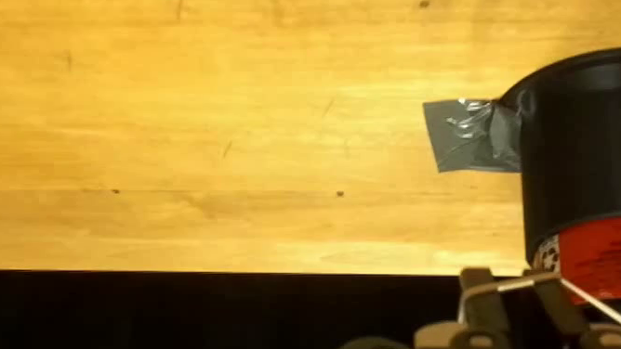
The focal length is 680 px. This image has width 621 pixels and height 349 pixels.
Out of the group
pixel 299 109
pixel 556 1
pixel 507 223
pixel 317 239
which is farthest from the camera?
pixel 317 239

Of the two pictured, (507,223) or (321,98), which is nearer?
(321,98)

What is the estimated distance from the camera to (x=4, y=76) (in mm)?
326

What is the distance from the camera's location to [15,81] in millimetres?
329

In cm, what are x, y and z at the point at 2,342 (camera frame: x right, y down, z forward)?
(-34.7, 19.3, 80.7)

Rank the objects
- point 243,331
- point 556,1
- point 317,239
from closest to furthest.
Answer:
1. point 556,1
2. point 317,239
3. point 243,331

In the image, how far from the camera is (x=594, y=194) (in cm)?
26.3

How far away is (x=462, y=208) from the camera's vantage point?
42.6cm

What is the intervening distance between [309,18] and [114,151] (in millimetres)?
162

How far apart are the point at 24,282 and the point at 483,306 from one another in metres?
0.79

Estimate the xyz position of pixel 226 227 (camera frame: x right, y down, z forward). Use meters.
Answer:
(-0.058, 0.037, 0.481)

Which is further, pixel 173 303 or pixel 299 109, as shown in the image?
pixel 173 303

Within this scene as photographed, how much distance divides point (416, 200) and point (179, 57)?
0.590 feet

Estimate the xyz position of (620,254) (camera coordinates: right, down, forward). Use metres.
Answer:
(0.118, 0.031, 0.248)

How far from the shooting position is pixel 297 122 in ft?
1.12

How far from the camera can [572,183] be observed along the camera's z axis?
0.889ft

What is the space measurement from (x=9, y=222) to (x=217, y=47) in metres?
0.28

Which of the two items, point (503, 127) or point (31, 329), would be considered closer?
point (503, 127)

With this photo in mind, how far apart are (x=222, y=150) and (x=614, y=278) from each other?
0.21 m

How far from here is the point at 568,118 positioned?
28.1cm

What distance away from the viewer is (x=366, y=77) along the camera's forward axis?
0.30 meters

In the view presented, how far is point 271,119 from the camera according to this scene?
341 millimetres

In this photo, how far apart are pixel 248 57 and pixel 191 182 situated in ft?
0.45
